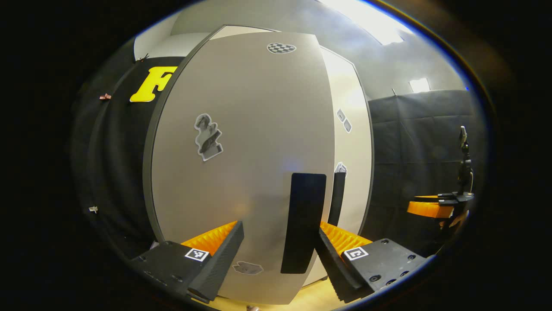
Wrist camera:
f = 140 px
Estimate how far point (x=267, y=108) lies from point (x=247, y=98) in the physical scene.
roughly 0.037 metres
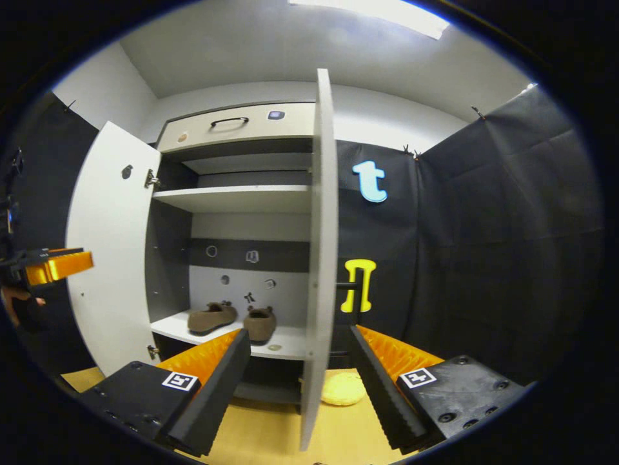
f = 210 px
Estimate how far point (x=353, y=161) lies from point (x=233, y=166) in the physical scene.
roughly 0.741 metres
